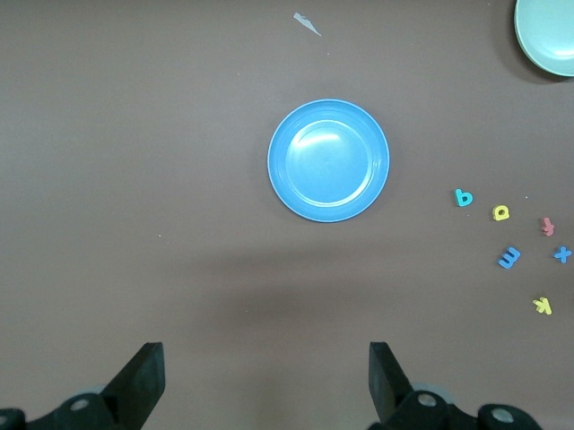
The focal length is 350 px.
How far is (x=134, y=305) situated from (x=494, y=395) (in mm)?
686

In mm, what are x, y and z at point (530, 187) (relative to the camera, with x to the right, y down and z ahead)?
(419, -55, 599)

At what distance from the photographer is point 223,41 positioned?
0.557 meters

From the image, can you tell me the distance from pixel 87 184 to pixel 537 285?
81.1cm

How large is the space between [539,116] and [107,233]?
0.763 m

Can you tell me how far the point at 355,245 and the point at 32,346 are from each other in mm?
603

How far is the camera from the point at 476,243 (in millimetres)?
610

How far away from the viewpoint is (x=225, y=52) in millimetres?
559

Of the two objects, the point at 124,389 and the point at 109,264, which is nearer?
the point at 124,389

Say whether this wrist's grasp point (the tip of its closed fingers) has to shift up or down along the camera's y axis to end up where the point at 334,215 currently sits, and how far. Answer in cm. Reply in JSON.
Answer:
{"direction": "up", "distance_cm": 6.8}

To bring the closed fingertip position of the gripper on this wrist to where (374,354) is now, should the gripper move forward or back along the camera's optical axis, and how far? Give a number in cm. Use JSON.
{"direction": "back", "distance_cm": 2.1}

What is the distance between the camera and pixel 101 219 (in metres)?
0.591

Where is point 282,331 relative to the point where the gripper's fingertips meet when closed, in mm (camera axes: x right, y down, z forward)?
(-3, 139, 458)

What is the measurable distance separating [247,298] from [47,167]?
1.325 ft

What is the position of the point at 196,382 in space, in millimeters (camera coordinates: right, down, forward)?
(-170, 299, 633)

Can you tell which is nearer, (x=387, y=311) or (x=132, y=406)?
(x=132, y=406)

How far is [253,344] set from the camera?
2.050 feet

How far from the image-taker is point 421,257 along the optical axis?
0.611m

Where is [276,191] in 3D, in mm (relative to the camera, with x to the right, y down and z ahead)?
(-21, -45, 570)

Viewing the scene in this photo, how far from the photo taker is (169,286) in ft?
1.995

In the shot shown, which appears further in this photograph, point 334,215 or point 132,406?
point 334,215

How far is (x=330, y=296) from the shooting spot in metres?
0.616

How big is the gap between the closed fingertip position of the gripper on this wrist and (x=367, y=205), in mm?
439

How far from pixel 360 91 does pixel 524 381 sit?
0.613 meters

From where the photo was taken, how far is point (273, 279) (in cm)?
61.0
